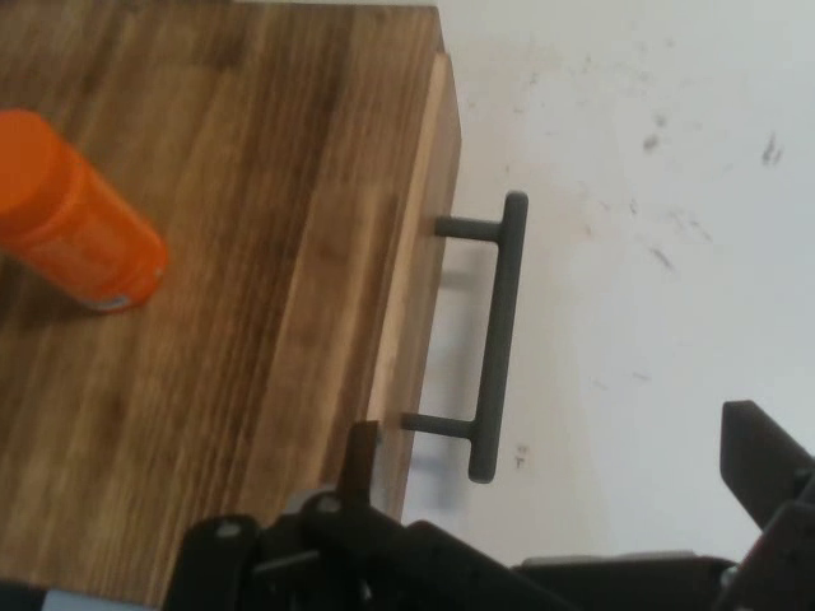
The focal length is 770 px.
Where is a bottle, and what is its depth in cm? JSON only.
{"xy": [78, 210], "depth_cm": 33.7}
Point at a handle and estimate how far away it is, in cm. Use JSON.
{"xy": [496, 336], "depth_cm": 44.7}
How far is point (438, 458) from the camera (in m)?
0.493
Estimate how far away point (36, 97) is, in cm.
47.3
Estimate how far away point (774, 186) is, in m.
0.536
